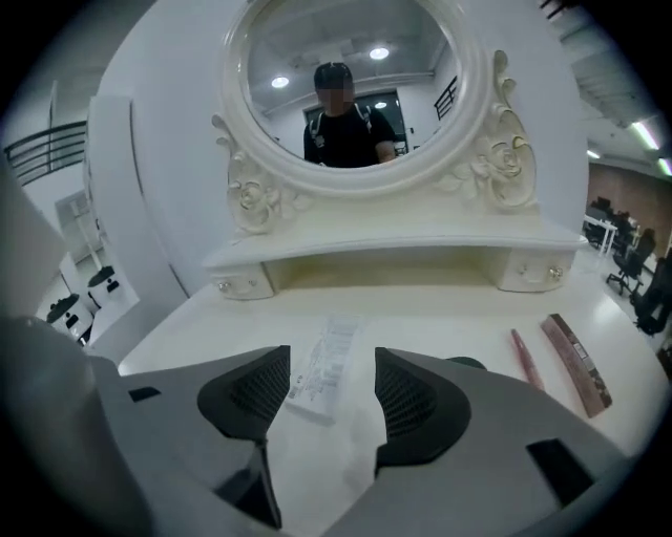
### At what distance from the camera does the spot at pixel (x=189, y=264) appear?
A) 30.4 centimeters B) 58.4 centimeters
B)

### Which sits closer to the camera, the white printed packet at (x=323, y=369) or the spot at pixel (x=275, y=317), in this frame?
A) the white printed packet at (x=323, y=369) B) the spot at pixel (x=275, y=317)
A)

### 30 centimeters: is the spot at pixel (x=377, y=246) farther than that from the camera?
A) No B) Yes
A)

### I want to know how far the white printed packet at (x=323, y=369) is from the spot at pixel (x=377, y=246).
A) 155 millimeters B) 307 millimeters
A)

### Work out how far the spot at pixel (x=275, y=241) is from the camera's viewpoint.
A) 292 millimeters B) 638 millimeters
A)

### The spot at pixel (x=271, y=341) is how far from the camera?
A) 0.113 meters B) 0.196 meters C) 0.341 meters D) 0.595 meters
B)

